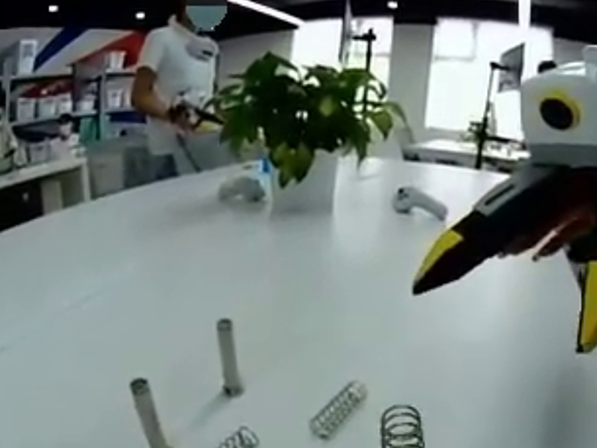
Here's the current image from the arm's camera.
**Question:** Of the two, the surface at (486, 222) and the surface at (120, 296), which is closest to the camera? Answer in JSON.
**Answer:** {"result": "surface at (486, 222)"}

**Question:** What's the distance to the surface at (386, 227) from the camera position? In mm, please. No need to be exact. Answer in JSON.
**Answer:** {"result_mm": 745}

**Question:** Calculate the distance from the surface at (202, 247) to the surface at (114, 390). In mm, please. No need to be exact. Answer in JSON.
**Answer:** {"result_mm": 360}

